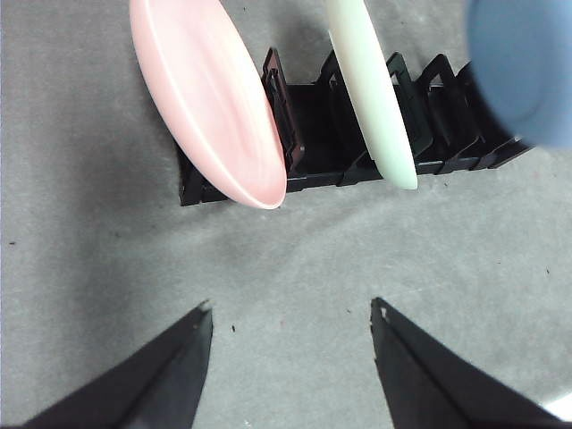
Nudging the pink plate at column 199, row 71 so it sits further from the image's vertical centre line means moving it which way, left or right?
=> left
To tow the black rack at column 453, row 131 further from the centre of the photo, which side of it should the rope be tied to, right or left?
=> right
